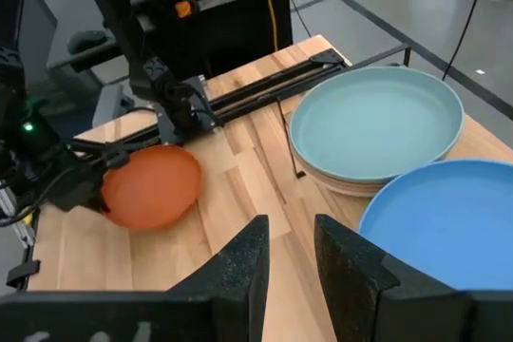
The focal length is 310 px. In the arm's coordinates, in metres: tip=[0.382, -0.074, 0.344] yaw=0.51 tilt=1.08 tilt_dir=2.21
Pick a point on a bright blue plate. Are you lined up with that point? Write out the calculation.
Bright blue plate: at (458, 223)
Going straight down, the gripper lands: below the image
Offset right in the image ≈ 0.130 m
Offset up in the image ≈ 0.096 m
Image right, in the arm's axes = (cos(yaw), sin(yaw)) = (cos(0.51), sin(0.51)) = (0.873, 0.488)
Image up, in the arm's axes = (-sin(yaw), cos(yaw)) = (-0.488, 0.873)
Move = offset right × image right + offset up × image up = 0.130 × (0.873, 0.488) + 0.096 × (-0.488, 0.873) = (0.067, 0.147) m
New position = tip + move = (0.382, -0.074) + (0.067, 0.147) = (0.449, 0.073) m
Distance to move = √(0.067² + 0.147²) = 0.162 m
Lined up (within 0.02 m)? 0.162 ≥ 0.02, so no
